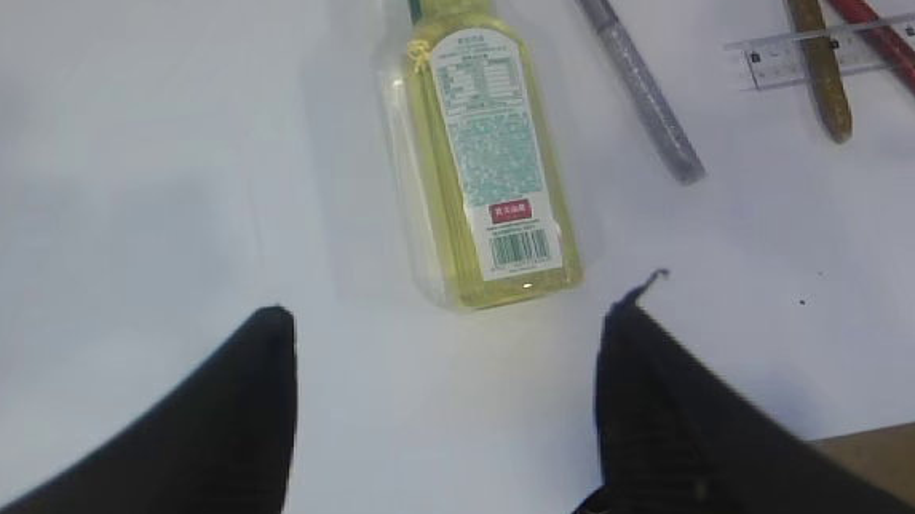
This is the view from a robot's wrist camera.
Measured point to point, the label at x=476, y=63 and the bottle at x=491, y=182 are 5.8 centimetres apart.
Taking its longest dimension, the label measures about 11.6 centimetres.
The span of the label from edge to edge is 3.9 centimetres.
From the lens, the bottle at x=491, y=182 is about 35.2 centimetres away.
